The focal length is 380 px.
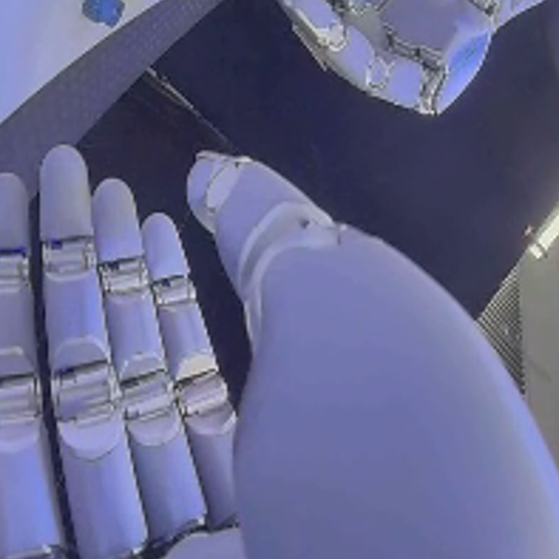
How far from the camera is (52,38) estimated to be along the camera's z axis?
183 millimetres

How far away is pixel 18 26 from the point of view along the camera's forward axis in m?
0.149

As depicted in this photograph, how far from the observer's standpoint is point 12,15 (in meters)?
0.141

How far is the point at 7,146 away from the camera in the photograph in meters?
0.202

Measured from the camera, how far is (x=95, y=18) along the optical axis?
20.0 centimetres

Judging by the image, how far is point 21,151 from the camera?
0.730 feet

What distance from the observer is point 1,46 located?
0.145 metres

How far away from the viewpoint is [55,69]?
0.204 meters

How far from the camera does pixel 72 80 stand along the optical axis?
0.242 m
